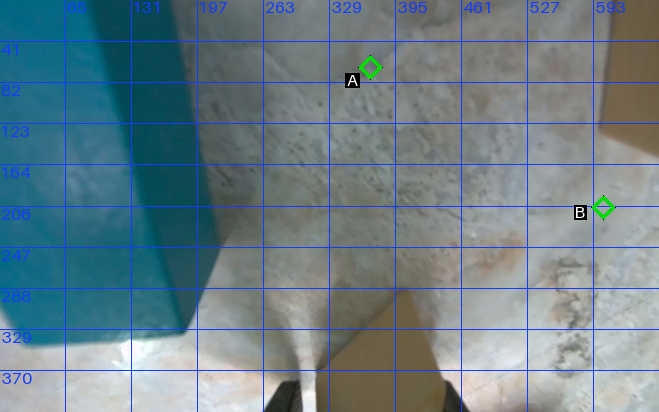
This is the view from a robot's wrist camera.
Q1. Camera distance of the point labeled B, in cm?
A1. 7.8

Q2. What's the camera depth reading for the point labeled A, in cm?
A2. 6.2

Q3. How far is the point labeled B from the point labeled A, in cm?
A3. 7.0

